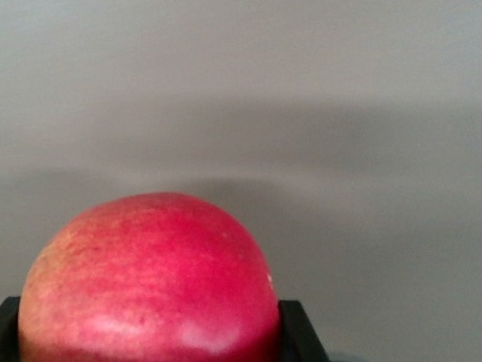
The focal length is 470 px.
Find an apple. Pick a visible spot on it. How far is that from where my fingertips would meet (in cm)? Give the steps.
Where the fingertips would meet: at (157, 314), depth ~ 16.4 cm
Apple: at (149, 304), depth ~ 11.8 cm
Forward = object depth - fingertip depth = 11.8 - 16.4 = -4.6 cm
Right of the fingertips ~ 0.1 cm
Down from the fingertips ~ -1.9 cm
Total distance = sqrt(forward**2 + right**2 + down**2) = sqrt((-4.6)**2 + 0.1**2 + (-1.9)**2) = 5.0 cm
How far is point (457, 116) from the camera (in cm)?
22.3
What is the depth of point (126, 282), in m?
0.120
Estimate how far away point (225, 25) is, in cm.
21.7
